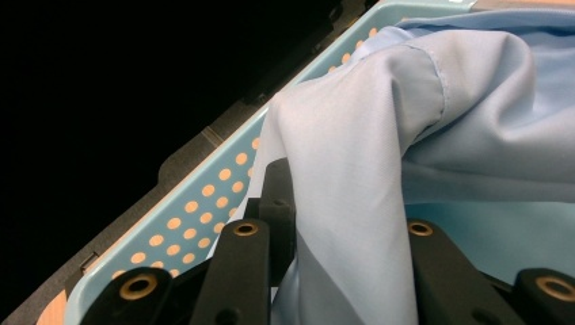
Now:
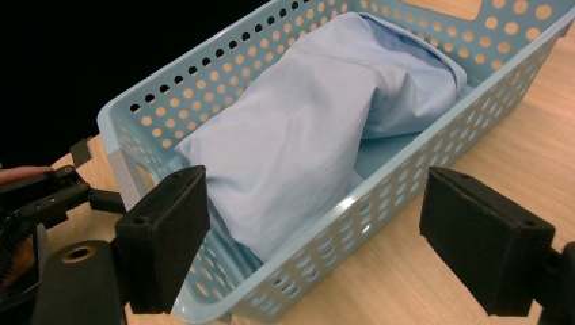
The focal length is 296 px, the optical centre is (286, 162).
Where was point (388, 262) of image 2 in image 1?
out of view
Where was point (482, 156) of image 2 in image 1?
out of view
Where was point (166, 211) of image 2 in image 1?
on the gripper
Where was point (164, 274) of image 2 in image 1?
on the gripper
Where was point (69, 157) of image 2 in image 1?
[65, 296]
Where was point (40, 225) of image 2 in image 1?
out of view
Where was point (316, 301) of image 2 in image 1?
out of view
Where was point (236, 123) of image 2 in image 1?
hidden
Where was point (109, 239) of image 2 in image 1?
out of view
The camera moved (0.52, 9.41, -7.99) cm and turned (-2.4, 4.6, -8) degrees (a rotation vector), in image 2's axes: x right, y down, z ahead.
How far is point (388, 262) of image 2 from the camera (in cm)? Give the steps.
Same point in image 1: out of view, so can't triangulate
Estimated depth: about 19.5 cm
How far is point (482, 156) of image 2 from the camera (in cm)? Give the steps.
Same point in image 1: out of view, so can't triangulate
Estimated depth: about 22.1 cm
